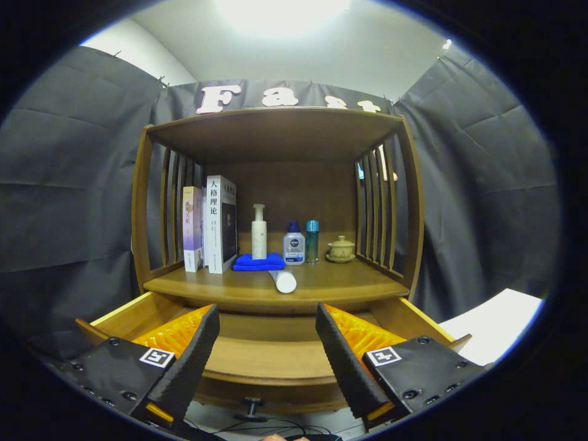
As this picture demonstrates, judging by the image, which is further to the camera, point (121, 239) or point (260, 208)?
point (121, 239)

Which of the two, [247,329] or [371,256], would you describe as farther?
[371,256]

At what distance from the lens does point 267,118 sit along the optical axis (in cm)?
33.9

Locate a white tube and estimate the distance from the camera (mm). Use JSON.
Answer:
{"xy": [282, 281], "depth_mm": 334}

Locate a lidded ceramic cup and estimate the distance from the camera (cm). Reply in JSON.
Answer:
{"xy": [340, 248], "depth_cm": 56.0}

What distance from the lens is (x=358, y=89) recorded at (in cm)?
131.8

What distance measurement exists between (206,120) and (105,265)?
2.686ft

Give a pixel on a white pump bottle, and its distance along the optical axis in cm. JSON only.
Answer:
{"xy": [258, 233], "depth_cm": 55.0}

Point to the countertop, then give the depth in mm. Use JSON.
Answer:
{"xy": [339, 283], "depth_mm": 387}

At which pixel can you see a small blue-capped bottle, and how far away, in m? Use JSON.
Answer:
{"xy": [293, 244], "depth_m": 0.546}

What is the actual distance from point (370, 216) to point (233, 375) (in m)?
0.549

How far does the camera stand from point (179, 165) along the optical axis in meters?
0.490

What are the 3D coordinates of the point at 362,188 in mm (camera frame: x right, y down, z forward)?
(234, -124, 642)

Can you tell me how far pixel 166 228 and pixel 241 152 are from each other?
319 millimetres

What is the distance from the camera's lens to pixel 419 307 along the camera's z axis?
859mm

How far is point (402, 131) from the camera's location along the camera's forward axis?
1.100 feet

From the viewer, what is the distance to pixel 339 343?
88 mm

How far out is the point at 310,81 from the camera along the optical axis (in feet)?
3.932

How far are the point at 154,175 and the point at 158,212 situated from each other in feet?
0.761

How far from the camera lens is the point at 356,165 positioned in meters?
0.640

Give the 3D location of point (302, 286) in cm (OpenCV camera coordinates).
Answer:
(2.0, 14.7, 37.0)

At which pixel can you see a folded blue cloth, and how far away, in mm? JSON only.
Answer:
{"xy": [258, 262], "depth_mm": 490}

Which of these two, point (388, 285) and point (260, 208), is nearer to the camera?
point (388, 285)
